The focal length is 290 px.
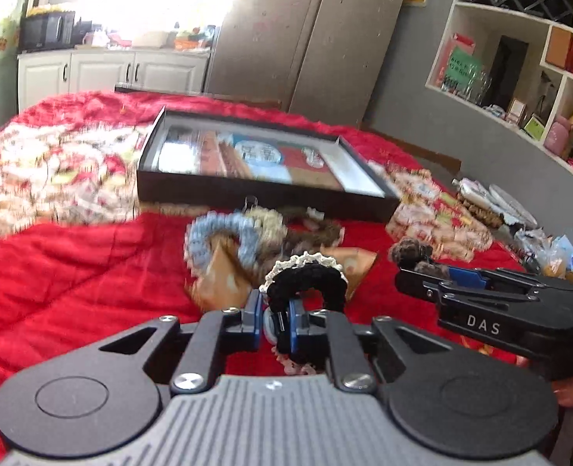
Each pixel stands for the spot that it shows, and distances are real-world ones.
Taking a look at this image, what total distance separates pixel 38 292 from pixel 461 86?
1.529 metres

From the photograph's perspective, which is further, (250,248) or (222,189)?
(222,189)

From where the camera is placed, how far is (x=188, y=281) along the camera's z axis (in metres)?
0.214

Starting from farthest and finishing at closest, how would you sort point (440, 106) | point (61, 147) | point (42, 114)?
point (440, 106)
point (42, 114)
point (61, 147)

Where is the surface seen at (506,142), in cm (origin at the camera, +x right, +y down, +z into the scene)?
(85.1, -34.0, 83.0)

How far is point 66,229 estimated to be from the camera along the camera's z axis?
208 mm

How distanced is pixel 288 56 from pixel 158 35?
0.874m

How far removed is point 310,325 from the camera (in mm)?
103

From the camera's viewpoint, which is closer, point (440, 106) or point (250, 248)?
point (250, 248)

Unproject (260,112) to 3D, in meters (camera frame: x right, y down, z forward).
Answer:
(-0.057, -0.270, 0.610)

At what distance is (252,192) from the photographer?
0.977 ft

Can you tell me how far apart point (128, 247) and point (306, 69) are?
4.706 feet

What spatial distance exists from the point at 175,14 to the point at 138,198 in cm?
206.8

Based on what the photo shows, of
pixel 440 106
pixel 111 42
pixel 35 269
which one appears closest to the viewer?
pixel 35 269

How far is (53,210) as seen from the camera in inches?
8.56

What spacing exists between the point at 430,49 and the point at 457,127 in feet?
1.588

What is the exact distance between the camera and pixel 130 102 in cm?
49.0

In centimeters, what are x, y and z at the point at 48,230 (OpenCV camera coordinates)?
(-21.7, -0.1, 19.8)

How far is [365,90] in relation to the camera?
4.876 feet

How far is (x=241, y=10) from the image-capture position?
1062 millimetres

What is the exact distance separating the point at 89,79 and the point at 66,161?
1.619 m

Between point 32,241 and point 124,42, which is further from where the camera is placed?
point 124,42

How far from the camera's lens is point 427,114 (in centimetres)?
121.9
